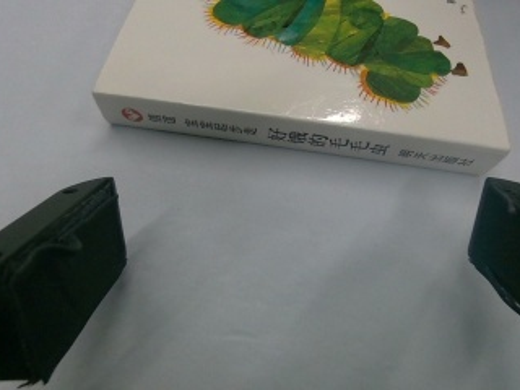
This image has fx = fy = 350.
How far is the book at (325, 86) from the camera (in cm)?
12.2
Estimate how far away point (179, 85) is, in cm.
11.6
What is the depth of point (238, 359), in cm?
9.3
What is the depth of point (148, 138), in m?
0.122
